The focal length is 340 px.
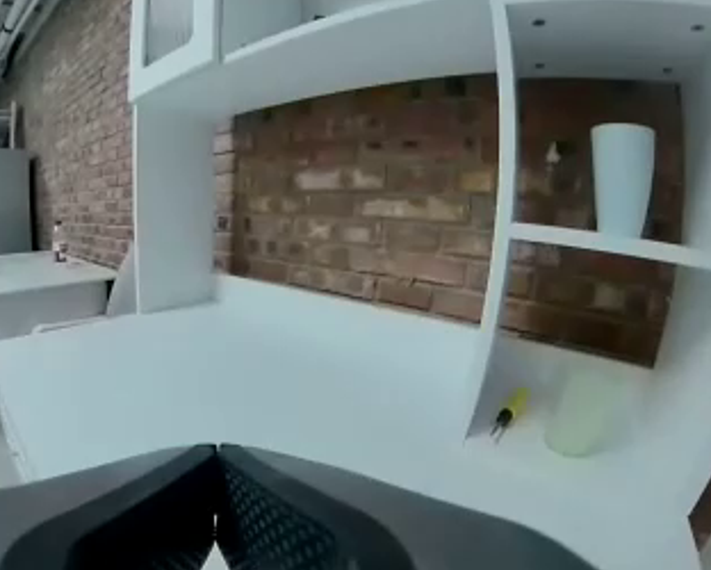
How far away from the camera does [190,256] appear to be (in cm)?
82.0

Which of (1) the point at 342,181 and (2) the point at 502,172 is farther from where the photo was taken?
(1) the point at 342,181

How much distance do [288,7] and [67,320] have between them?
4.167ft

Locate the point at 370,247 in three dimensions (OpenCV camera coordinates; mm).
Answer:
(33, -82, 779)

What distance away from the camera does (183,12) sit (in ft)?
1.631

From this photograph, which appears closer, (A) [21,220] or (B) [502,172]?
(B) [502,172]

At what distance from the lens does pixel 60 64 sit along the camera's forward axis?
4.468ft

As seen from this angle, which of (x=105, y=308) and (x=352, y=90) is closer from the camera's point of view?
(x=352, y=90)

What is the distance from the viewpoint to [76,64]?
126.8 cm

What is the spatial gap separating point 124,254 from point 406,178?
1.203m

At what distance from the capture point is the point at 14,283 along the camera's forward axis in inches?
33.41

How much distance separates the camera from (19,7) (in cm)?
117.2

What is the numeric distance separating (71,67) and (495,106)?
6.961 feet

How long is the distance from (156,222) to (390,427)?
2.191 feet

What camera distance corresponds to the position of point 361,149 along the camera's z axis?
0.749 meters

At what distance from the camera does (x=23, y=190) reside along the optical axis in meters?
1.652

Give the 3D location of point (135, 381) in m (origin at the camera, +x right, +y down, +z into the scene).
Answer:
(-0.316, 0.150, 0.424)

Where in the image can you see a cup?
[620,178]
